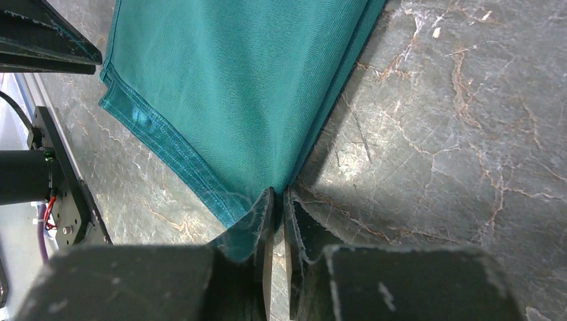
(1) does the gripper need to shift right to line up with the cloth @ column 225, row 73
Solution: No
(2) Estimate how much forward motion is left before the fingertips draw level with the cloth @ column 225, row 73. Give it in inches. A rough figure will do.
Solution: Something like 3 inches.
